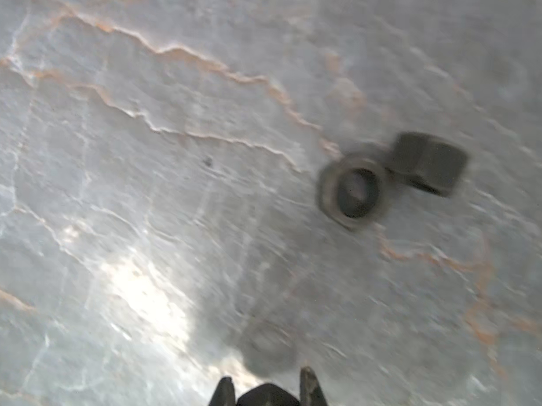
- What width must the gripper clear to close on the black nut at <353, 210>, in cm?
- Maybe 2.1 centimeters.
